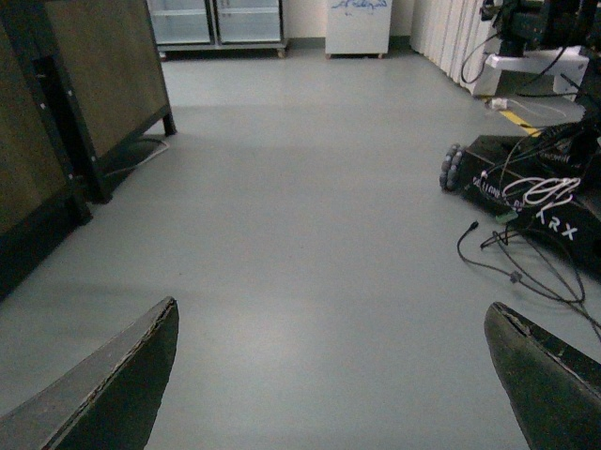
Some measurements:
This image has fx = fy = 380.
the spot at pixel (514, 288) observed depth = 848 millimetres
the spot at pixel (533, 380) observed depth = 81 millimetres
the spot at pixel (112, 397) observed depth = 70 millimetres
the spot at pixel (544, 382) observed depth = 79 millimetres
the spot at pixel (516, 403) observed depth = 88 millimetres
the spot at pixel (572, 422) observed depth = 72 millimetres
